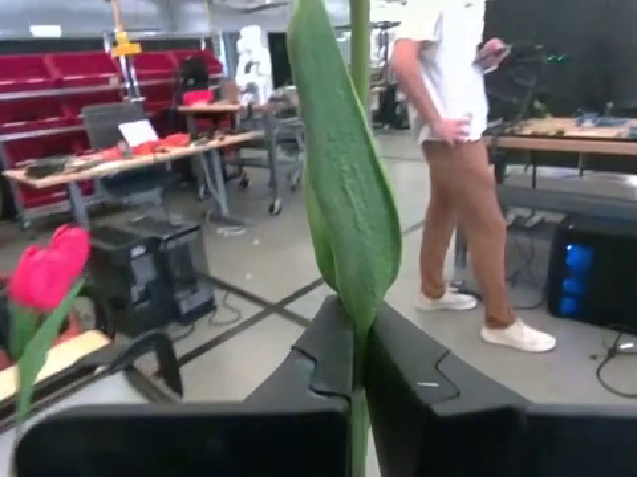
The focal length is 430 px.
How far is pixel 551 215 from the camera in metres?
2.583

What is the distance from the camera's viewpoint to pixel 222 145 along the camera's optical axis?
130.52 inches

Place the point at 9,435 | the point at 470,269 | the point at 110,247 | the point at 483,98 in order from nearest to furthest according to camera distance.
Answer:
1. the point at 9,435
2. the point at 483,98
3. the point at 110,247
4. the point at 470,269

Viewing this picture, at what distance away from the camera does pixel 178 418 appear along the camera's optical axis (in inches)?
1.36

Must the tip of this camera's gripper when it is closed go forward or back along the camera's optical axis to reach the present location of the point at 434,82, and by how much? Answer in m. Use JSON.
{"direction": "forward", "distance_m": 1.553}

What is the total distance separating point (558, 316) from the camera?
216.5cm

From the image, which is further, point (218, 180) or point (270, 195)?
point (270, 195)

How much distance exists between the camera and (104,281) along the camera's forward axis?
2.225m

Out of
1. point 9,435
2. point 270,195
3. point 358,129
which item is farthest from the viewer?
point 270,195

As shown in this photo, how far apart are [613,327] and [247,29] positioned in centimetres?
315.9

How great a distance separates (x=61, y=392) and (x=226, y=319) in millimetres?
1777

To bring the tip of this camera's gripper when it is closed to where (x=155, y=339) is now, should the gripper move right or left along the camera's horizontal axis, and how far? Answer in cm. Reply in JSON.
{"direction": "left", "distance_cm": 27.6}

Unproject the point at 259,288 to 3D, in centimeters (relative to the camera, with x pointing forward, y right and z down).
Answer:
(269.0, -37.0, 31.2)

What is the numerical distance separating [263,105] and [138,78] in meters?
1.574

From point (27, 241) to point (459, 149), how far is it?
144.10 inches

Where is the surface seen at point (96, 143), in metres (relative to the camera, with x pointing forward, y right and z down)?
(3.271, -1.705, -0.727)

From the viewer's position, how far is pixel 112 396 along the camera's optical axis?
61.2 cm

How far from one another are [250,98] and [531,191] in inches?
90.09

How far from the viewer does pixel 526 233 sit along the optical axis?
251.6cm

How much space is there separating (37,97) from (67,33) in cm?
74.7

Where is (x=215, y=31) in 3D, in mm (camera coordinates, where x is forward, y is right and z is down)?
(5111, -1228, -2478)

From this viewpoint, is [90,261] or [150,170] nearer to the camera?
[90,261]

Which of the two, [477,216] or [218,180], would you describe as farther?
[218,180]

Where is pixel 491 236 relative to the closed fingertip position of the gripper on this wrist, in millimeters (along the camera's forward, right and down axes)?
(1771, 747, -27)

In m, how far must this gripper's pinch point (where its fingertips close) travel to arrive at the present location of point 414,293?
2.467

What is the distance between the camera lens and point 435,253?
7.402 feet

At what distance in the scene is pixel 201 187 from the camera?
4301mm
